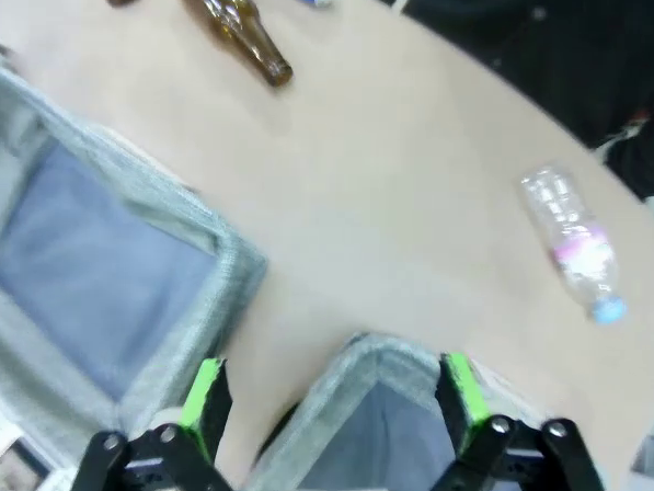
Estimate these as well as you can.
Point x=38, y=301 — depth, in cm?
I'd estimate 30.4 centimetres.

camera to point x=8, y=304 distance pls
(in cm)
29.7 centimetres or so.

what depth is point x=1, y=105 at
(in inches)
About 9.9 inches from the camera.

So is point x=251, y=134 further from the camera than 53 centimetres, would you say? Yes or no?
No

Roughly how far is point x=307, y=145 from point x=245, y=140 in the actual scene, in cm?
Roughly 5.8 centimetres.

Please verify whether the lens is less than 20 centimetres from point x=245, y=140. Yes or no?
No

